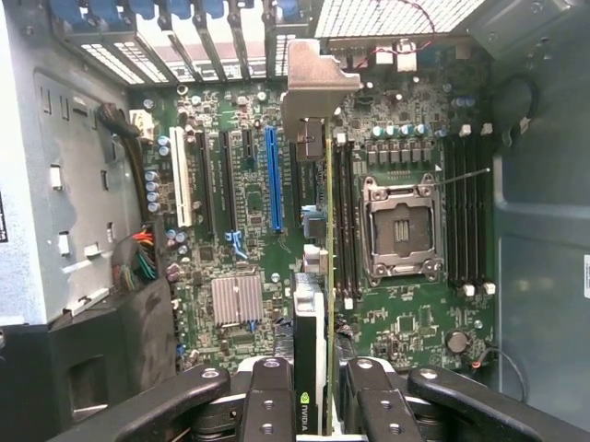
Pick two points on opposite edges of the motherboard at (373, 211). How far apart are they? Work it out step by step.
Physical span ~ 30.5 cm
Edge pixels: (165, 226), (490, 204)
Apparent span = sqrt((490 - 165)**2 + (226 - 204)**2) = 326 px
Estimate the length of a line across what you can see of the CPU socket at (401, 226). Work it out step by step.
Physical span ~ 8.4 cm
Edge pixels: (399, 185), (404, 274)
Apparent span = sqrt((404 - 399)**2 + (274 - 185)**2) = 89 px
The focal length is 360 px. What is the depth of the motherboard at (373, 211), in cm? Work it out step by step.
Depth = focal length * physical span / apparent span = 360 * 30.5 / 326 = 33.7 cm
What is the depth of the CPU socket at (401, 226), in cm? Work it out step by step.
Depth = focal length * physical span / apparent span = 360 * 8.4 / 89 = 34.0 cm
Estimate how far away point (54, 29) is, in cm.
20.9
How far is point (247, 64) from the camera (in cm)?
28.4
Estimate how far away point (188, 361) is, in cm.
33.5
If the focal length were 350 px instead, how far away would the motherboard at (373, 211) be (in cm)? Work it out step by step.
Depth = focal length * physical span / apparent span = 350 * 30.5 / 326 = 32.7 cm
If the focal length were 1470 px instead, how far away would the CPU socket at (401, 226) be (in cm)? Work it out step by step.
Depth = focal length * physical span / apparent span = 1470 * 8.4 / 89 = 138.7 cm
